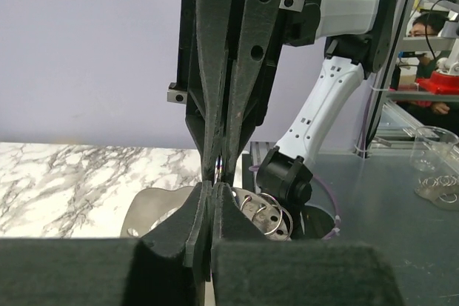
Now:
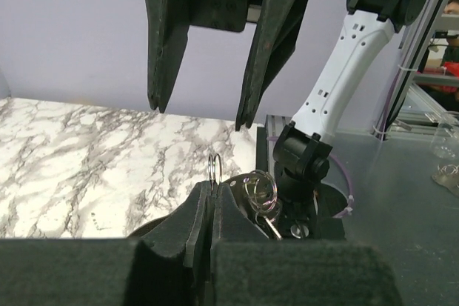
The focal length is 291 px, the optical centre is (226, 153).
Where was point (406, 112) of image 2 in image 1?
[385, 129]
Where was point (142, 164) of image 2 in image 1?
[129, 200]
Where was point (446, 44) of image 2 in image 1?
[416, 64]
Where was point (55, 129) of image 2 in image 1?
[41, 171]
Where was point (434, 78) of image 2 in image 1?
[408, 95]
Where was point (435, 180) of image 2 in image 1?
[418, 193]
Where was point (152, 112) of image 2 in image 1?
[137, 147]
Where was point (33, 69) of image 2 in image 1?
[18, 113]
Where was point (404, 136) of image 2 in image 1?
[385, 152]
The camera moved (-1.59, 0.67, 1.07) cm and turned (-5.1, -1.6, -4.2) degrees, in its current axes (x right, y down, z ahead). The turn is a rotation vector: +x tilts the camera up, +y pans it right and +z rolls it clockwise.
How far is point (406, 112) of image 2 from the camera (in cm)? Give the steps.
Match in image 1: (385, 129)
Lens distortion: small
With the camera's turn undone = (385, 129) rotated by (5.1, 1.6, 4.2) degrees = (400, 114)
Disparity in x = 400 - 406 = -6 px, too small to triangulate
Depth by eye ≈ 89.3 cm
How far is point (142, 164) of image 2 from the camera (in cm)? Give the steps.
Match in image 1: (129, 200)
Lens distortion: small
With the camera's turn undone = (129, 200) rotated by (5.1, 1.6, 4.2) degrees = (137, 167)
Disparity in x = 137 - 142 = -5 px, too small to triangulate
Depth by eye ≈ 61.0 cm
